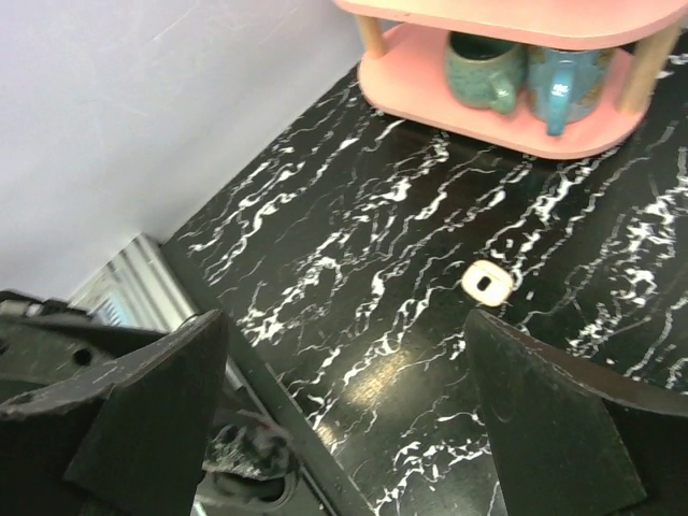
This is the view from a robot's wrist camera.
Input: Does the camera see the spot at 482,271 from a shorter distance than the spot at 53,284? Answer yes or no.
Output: Yes
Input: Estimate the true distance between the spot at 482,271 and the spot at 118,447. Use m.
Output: About 0.450 m
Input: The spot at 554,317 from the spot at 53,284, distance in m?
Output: About 0.730 m
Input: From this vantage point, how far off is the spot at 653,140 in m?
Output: About 0.503 m
